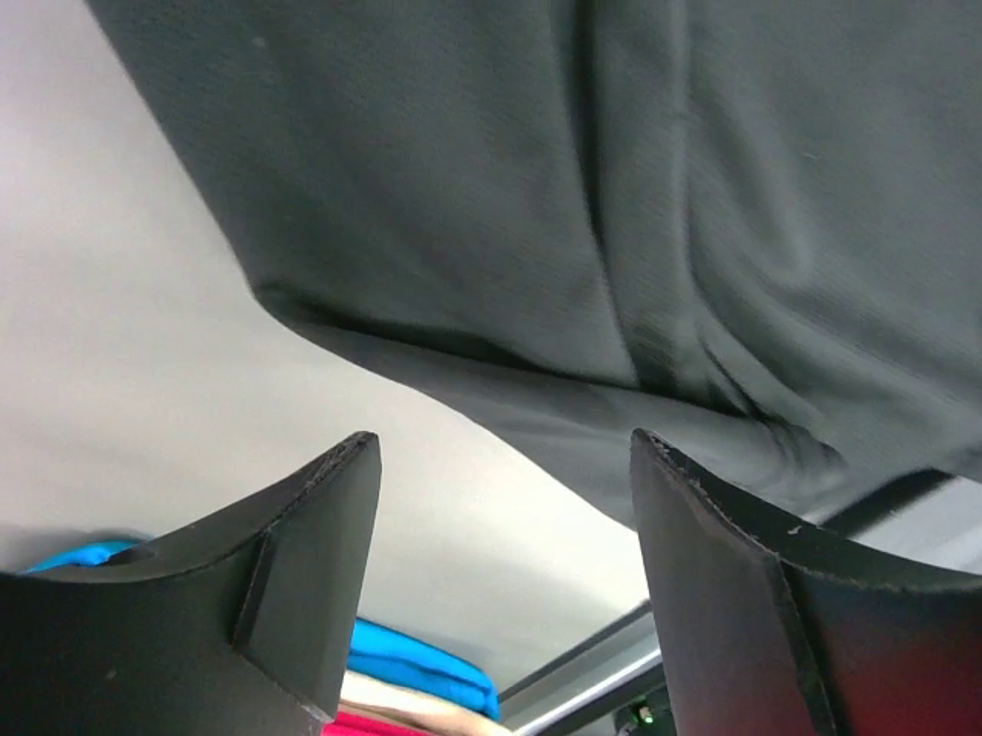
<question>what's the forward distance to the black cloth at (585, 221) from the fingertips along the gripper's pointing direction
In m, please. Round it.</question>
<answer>0.04</answer>
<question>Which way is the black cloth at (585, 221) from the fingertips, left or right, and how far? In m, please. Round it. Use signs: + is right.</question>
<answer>0.02</answer>
